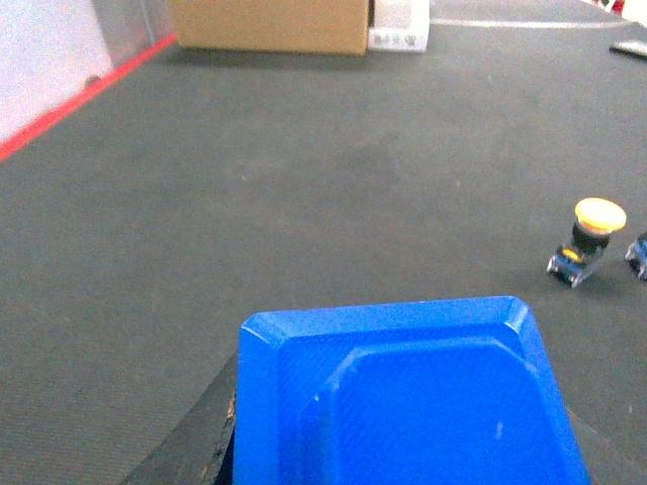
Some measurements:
Give me the depth of pixel [403, 77].
I'd estimate 86 centimetres.
How much distance separates the camera from pixel [516, 356]?
Pixel [516, 356] sits about 6 centimetres away.
how far away is pixel [451, 186] from the camera in this shot
Roughly 54 centimetres.
quick q: pixel [193, 292] farther from cam than pixel [543, 371]? True or false?
True.
please estimate depth for pixel [632, 194]
It's 52 centimetres away.
